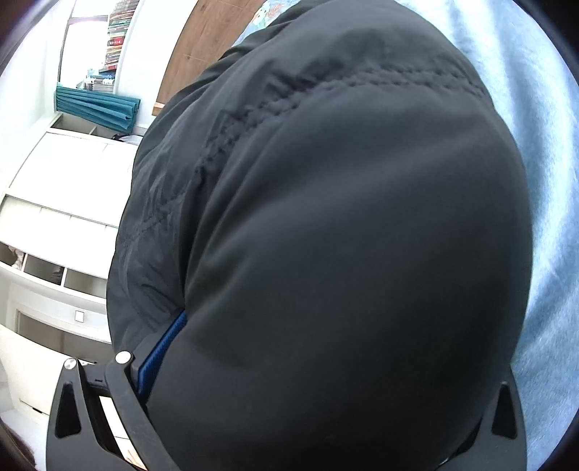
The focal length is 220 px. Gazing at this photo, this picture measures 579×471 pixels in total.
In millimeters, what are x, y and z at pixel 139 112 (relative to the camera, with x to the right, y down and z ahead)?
(-1229, -1100, 1317)

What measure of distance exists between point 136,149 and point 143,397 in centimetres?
194.0

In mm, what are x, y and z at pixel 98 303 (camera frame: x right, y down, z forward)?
(-1035, 326, 869)

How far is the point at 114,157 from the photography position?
4.062 feet

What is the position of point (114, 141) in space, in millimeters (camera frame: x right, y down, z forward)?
(-1395, -835, 1264)

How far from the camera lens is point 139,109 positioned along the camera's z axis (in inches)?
50.60

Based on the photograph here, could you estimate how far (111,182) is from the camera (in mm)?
1166

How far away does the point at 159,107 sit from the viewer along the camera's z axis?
4.165 feet

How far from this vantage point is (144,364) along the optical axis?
0.203 feet

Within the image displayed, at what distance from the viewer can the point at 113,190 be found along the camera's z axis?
1159 millimetres

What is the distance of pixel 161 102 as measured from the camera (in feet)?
4.11

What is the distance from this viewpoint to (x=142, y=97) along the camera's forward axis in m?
1.20
